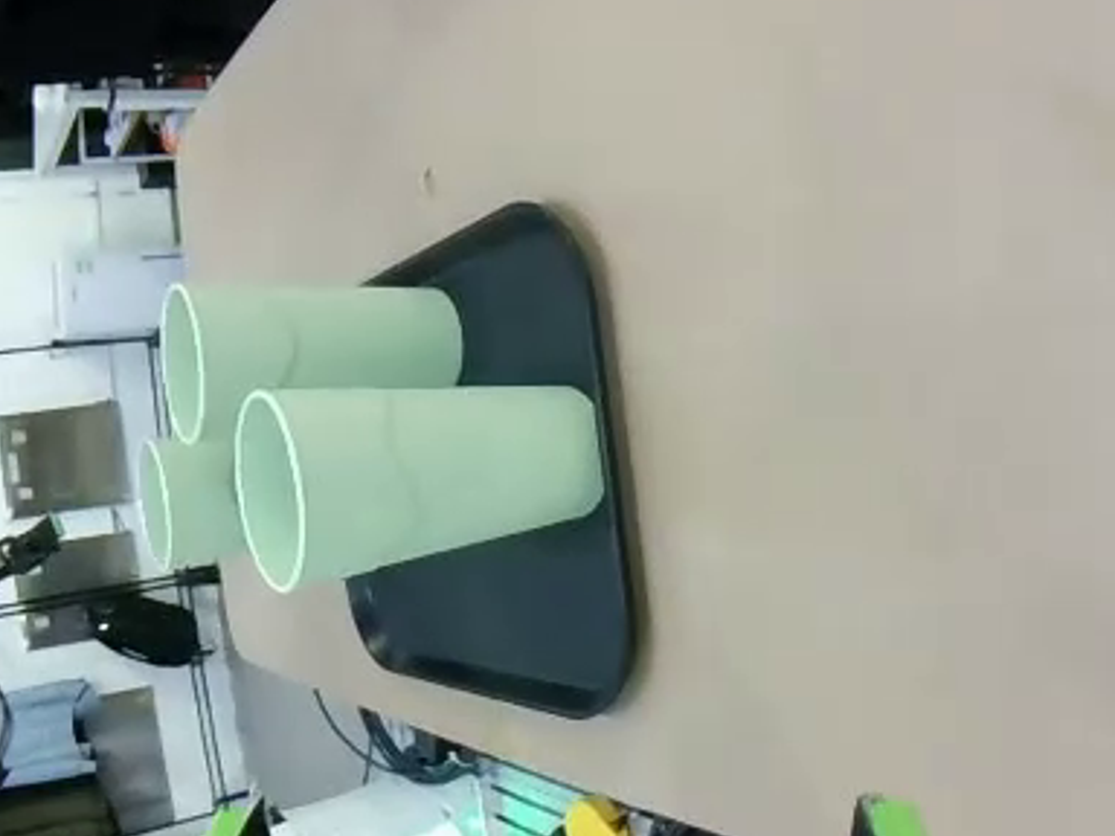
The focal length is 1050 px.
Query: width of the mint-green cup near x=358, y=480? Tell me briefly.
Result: The mint-green cup near x=358, y=480: about 7.0 centimetres.
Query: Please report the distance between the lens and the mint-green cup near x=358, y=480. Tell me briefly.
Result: Close to 41.6 centimetres.
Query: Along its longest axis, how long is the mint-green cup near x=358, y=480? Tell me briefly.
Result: close to 16.6 centimetres
